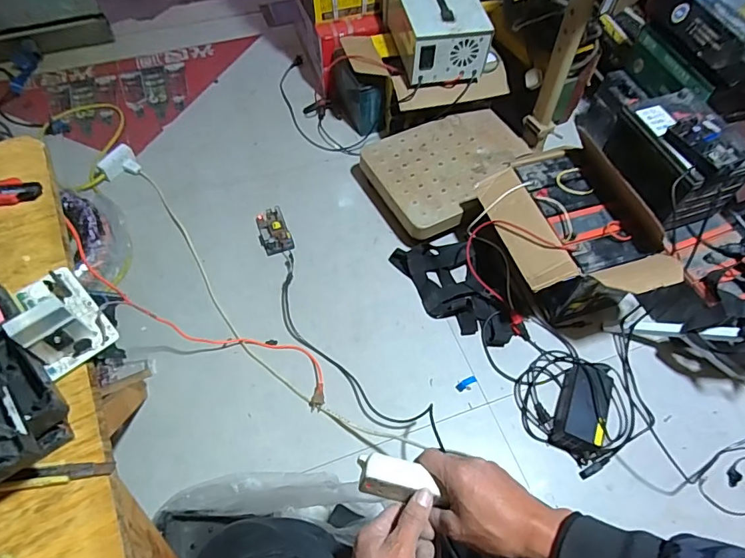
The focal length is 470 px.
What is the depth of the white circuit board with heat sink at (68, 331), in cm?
42.4
